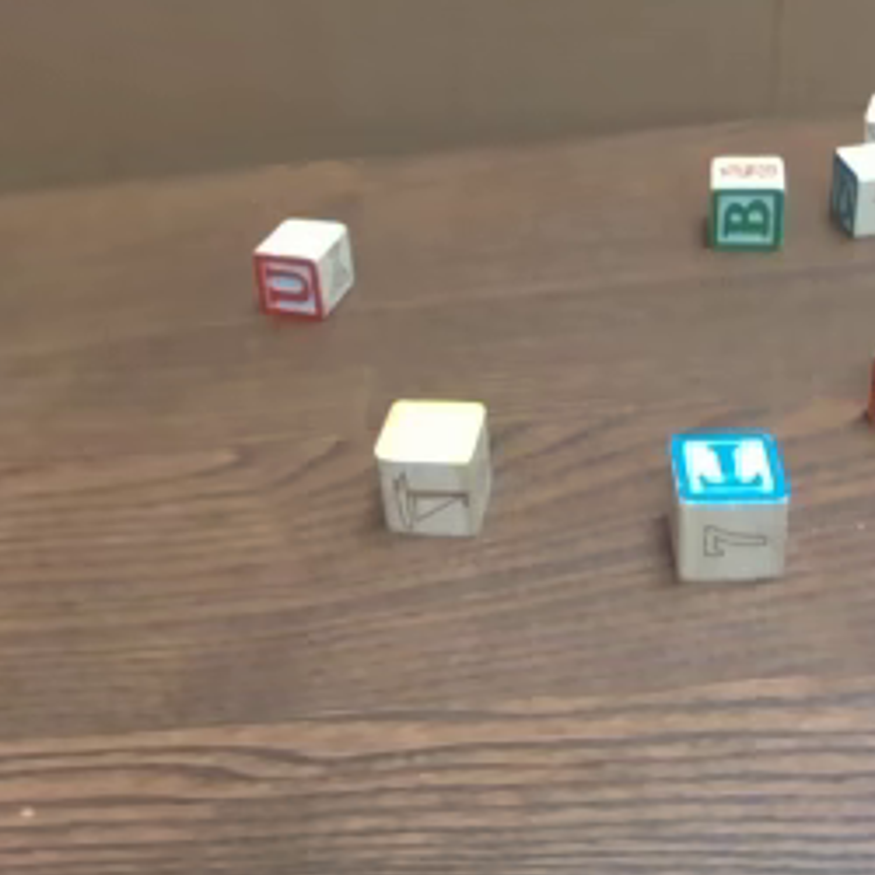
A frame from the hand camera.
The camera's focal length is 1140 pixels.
Question: is the blue-faced cube at (736,495) too wide for a gripper opening of 2 centimeters?
Answer: Yes

Question: Versus the green-faced cube at (743,176), is the blue-faced cube at (736,495) closer or farther in camera depth?
Answer: Closer

Question: The camera is staying still. Which way should the blue-faced cube at (736,495) move so it's centred from side to side in the photo?
Answer: Left

Question: Compared with the blue-faced cube at (736,495), is the green-faced cube at (743,176) down or up in the picture?
Answer: Up

Question: Does the green-faced cube at (743,176) have to move left or right to be centred horizontally in the picture?
Answer: Left

